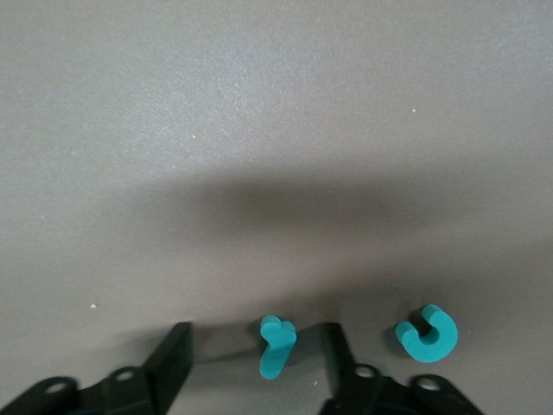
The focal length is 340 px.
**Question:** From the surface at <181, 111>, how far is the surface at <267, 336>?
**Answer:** 10.2 cm

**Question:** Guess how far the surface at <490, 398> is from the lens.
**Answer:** 16.4 cm

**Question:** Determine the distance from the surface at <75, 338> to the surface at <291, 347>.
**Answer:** 9.7 cm

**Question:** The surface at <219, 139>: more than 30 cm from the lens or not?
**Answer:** nope

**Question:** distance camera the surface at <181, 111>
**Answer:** 13.5 cm

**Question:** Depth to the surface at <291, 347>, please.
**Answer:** 14.7 cm

